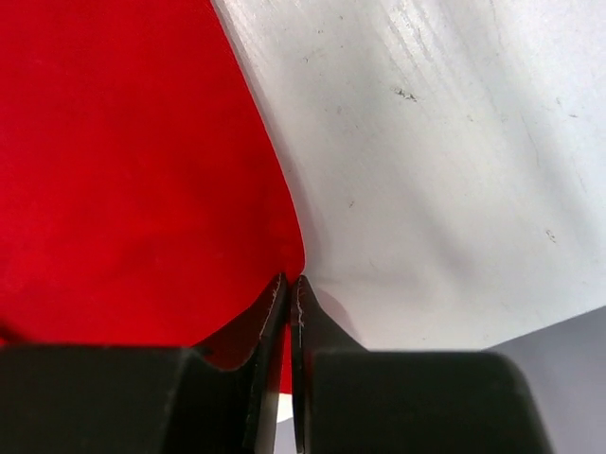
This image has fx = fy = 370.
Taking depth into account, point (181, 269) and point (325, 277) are 57 mm apart.
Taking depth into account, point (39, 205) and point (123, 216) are 30 mm apart.
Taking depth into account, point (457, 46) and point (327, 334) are 82 mm apart.
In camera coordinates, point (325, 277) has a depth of 154 mm.
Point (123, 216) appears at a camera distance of 131 mm.
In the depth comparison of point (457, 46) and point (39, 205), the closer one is point (457, 46).
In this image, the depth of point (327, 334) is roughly 82 mm.
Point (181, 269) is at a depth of 142 mm.
